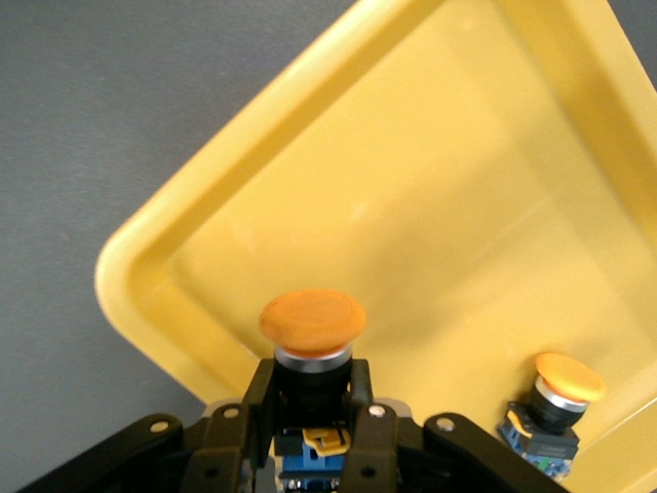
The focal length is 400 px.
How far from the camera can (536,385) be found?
0.784 ft

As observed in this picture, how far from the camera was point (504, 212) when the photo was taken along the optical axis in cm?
22.1

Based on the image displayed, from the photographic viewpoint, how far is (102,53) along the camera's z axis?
0.187m

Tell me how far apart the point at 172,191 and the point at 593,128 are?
0.213 metres

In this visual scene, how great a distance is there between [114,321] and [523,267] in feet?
0.729

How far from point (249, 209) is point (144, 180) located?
56 mm

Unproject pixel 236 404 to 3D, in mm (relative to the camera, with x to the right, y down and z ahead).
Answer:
(-30, 49, 125)

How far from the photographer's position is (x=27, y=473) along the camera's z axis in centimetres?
25.1

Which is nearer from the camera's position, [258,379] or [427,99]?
[258,379]

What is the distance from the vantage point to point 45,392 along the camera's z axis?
236 mm

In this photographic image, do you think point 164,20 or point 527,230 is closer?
point 164,20

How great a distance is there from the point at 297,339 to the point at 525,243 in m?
0.161

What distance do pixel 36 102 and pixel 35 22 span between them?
0.035 m

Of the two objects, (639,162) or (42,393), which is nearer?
(639,162)

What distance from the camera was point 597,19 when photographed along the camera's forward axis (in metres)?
0.173

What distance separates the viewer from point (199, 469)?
87mm

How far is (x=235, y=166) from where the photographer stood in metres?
0.177

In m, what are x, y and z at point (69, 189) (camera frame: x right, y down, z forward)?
(-0.136, -0.030, 0.204)

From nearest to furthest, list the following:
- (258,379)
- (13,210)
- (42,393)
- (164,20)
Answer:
(258,379) → (164,20) → (13,210) → (42,393)

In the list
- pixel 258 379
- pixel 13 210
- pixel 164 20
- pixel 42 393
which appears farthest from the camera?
pixel 42 393

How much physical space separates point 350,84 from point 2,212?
0.625 feet

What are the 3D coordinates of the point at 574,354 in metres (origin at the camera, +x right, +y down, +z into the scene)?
(0.157, 0.069, 0.254)

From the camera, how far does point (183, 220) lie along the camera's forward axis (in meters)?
0.186
